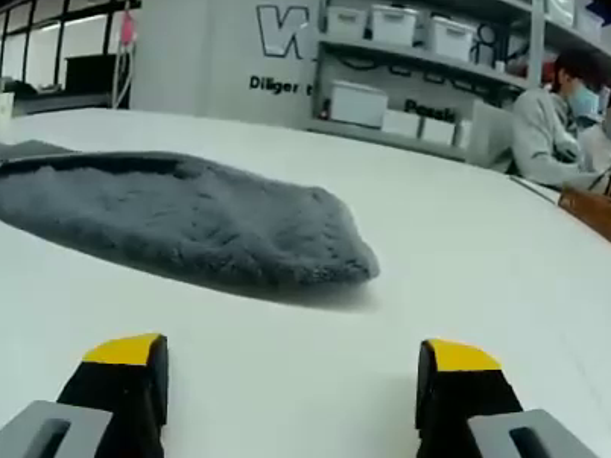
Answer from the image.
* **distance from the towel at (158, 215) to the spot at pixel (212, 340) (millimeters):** 116
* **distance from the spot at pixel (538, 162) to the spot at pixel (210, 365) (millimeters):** 1173
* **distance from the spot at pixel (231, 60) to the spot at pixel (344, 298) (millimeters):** 2756
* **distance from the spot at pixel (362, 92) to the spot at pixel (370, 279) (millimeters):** 2101
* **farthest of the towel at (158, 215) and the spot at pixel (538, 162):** spot at pixel (538, 162)
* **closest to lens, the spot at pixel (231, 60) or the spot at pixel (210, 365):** spot at pixel (210, 365)
